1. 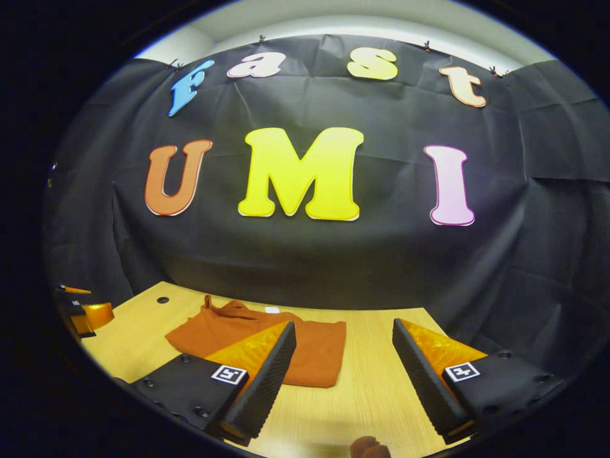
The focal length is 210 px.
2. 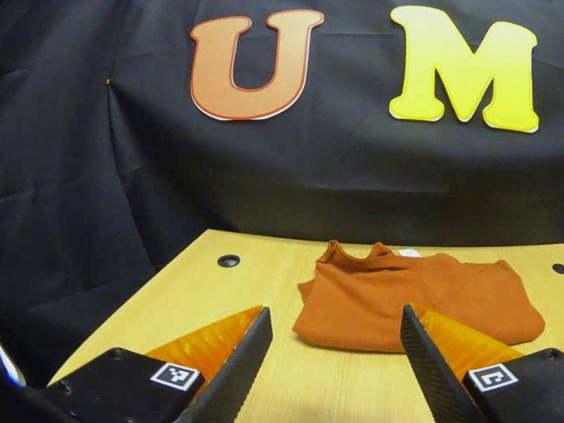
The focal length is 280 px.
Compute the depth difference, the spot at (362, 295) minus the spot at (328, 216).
-0.138 metres
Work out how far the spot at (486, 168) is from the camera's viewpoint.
0.468 metres
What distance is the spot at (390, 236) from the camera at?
0.625 metres
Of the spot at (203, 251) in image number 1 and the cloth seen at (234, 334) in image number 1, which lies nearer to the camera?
the cloth seen at (234, 334) in image number 1
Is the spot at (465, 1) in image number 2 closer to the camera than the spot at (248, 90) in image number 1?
yes
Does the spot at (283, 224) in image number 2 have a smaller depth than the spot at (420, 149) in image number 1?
no
